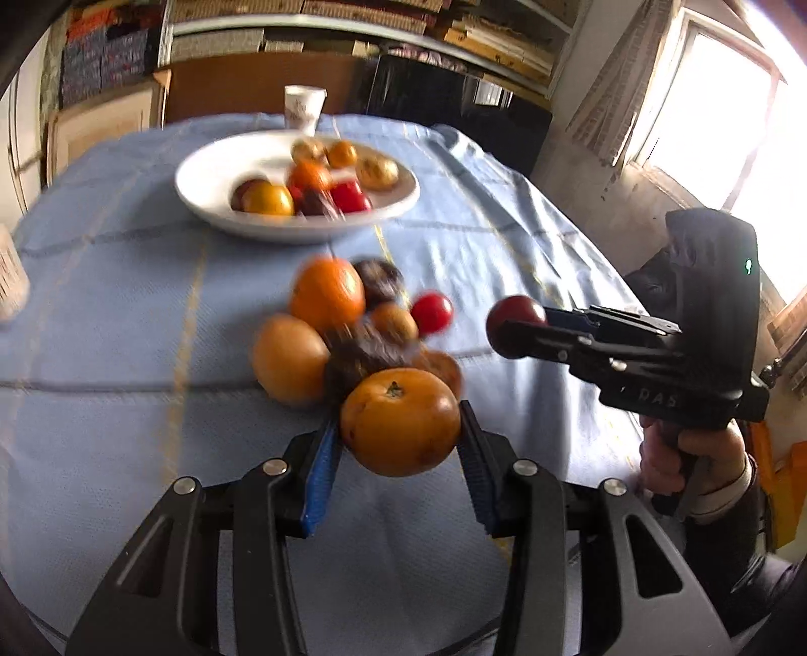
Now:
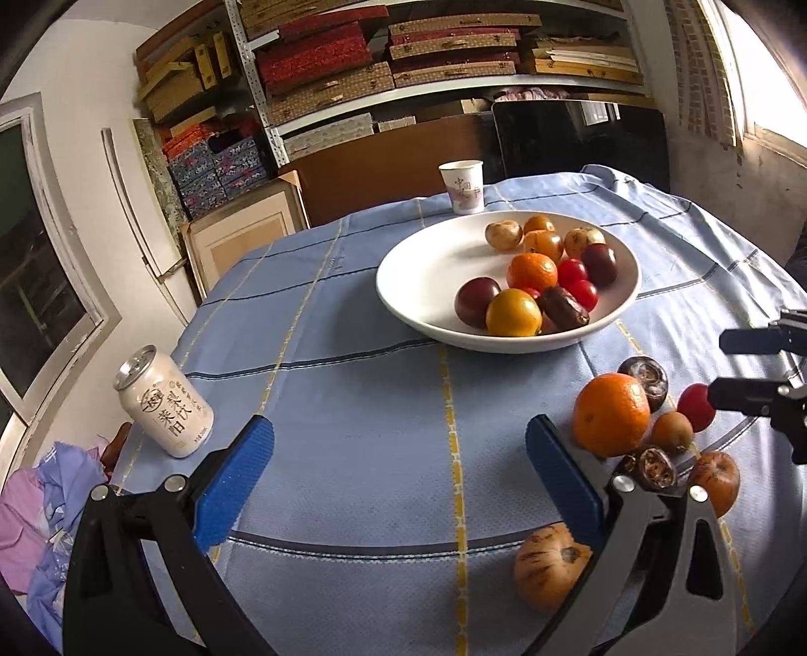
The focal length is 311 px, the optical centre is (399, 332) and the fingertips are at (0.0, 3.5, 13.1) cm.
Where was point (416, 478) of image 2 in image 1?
[156, 328]
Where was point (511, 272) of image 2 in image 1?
[288, 176]
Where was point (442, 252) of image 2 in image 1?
[250, 159]
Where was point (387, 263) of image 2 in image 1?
[195, 158]
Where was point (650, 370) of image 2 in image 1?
[384, 270]
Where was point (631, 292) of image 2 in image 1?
[392, 205]
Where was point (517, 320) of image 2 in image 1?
[266, 203]
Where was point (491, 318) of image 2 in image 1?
[245, 200]
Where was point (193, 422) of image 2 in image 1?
[14, 289]
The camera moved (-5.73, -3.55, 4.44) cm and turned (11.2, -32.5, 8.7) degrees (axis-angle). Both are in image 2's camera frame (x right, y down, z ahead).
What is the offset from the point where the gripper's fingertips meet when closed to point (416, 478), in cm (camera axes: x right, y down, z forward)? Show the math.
Match in image 1: (156, 328)
Lens distortion: too large to triangulate
Estimated depth ≈ 17.0 cm
Right of the camera ≈ 1.0 cm
Down from the camera ≈ 8.6 cm
From the fingertips = (right, down, depth) − fingertips = (1.0, 8.6, 17.0) − (0.0, 3.5, 13.1) = (1.0, 5.1, 3.9) cm
Would the fingertips close on that exact spot? no
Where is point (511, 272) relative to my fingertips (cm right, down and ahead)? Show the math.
Match in image 1: (288, 176)
Lens distortion: too large to triangulate
Estimated depth ≈ 24.6 cm
Right of the camera ≈ 9.4 cm
Down from the camera ≈ -5.1 cm
From the fingertips = (right, down, depth) − fingertips = (9.4, -5.1, 24.6) − (0.0, 3.5, 13.1) = (9.4, -8.6, 11.5) cm
Would the fingertips close on that exact spot? no
